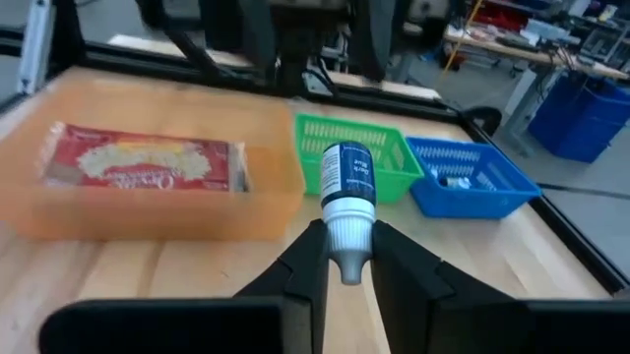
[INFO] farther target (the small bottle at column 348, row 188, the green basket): green basket
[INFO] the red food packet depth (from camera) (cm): 29.6
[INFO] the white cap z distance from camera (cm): 10.0
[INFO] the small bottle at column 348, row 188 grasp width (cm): 1.7
